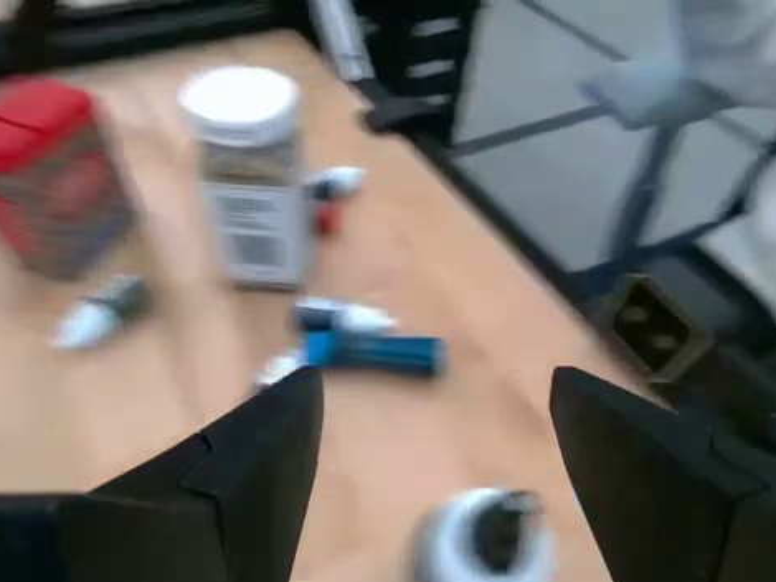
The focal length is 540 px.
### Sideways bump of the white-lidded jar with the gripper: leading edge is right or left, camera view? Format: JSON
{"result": "left"}

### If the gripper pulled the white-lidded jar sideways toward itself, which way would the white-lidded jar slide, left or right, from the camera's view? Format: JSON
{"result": "right"}

